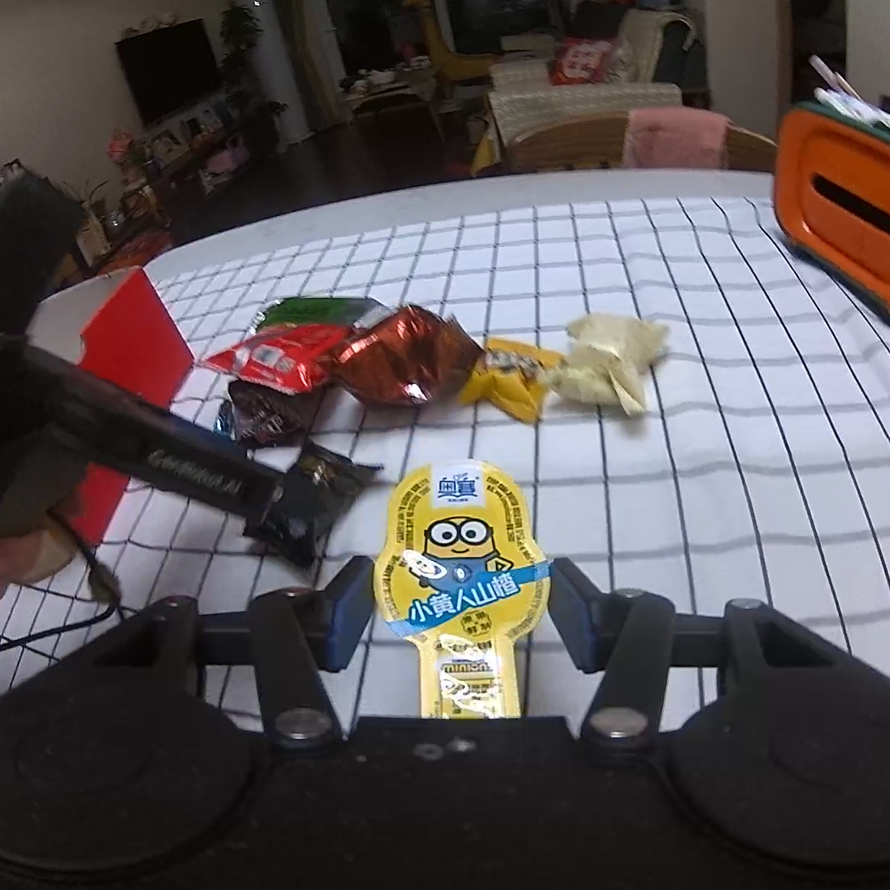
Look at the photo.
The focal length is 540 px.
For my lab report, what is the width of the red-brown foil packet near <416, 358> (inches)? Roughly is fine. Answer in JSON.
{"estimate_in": 3}
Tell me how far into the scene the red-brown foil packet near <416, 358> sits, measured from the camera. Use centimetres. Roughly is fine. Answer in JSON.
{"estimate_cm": 31}
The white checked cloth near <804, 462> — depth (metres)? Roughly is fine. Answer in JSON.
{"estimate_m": 0.26}
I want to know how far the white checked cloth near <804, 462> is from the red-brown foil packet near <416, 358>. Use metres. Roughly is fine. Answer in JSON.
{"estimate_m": 0.24}
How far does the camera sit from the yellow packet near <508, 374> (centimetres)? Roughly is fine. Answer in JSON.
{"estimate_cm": 32}
